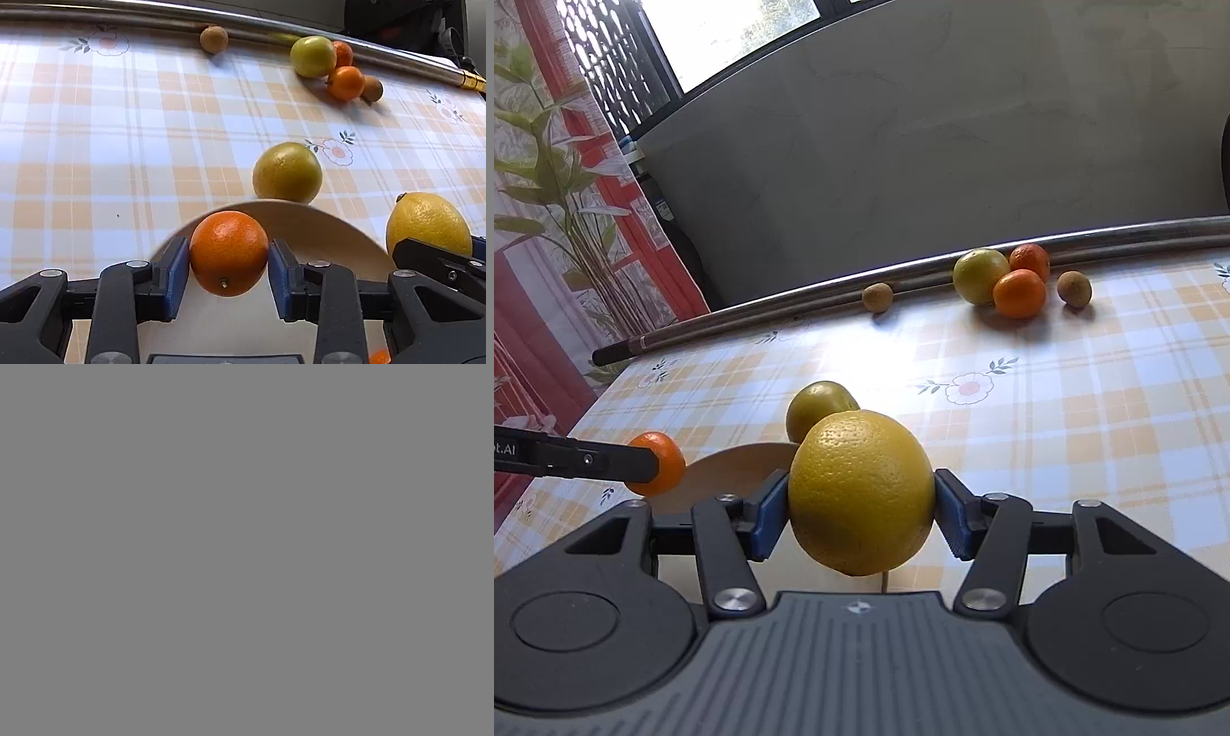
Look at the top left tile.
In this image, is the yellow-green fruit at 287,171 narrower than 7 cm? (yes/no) yes
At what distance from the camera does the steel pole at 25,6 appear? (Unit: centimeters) approx. 31.0 cm
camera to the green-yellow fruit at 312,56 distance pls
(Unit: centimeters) approx. 37.2 cm
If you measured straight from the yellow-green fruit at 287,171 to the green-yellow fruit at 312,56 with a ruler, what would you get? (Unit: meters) approx. 0.171 m
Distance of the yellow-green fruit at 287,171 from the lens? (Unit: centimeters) approx. 24.7 cm
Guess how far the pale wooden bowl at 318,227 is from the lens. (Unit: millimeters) approx. 248 mm
